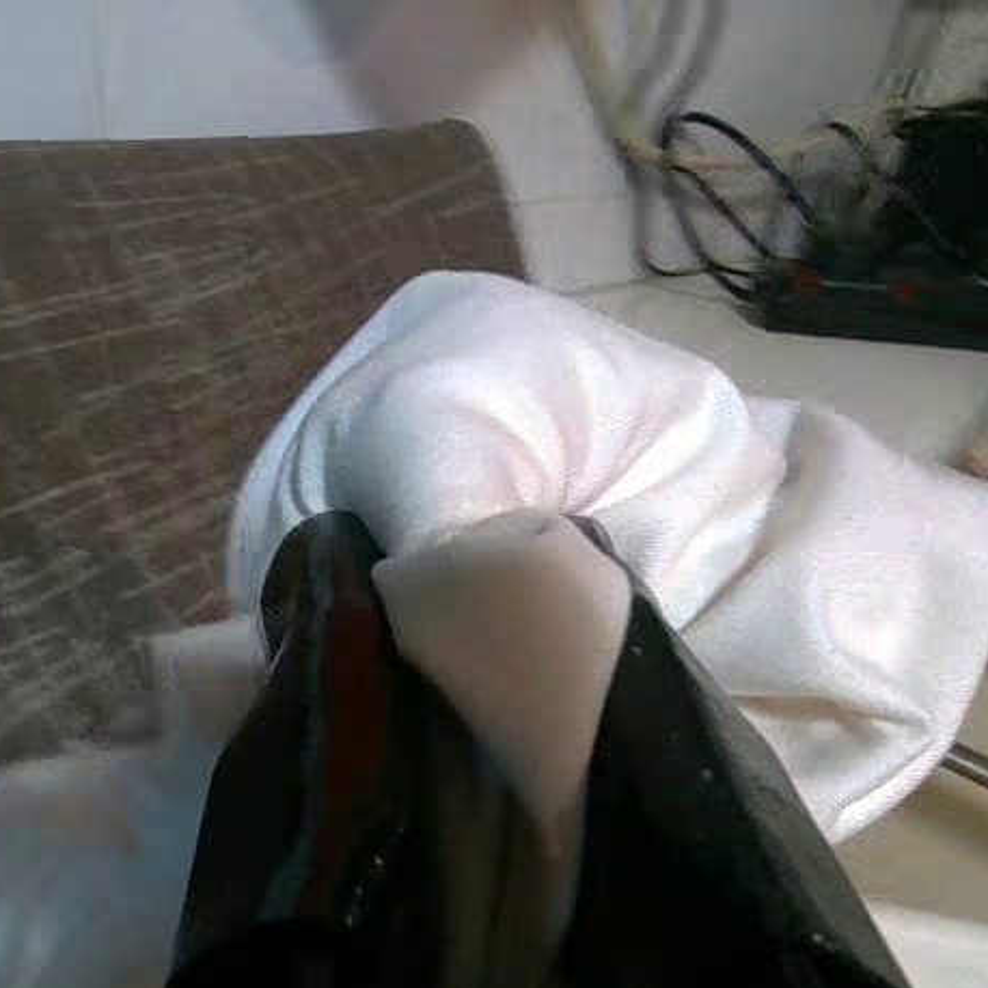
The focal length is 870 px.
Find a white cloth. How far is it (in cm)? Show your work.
Position in the image: (829, 570)
Edges: (292, 410), (979, 678)
Size in the image = √((979 − 292)² + (678 − 410)²) = 737 px
Real size ≈ 8.6 cm
Distance from the camera = focal length × real size ÷ size in the image = 870 × 8.6 ÷ 737 = 10.2 cm
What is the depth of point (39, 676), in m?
0.212
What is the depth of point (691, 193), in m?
0.491
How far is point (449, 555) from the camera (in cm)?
6.8
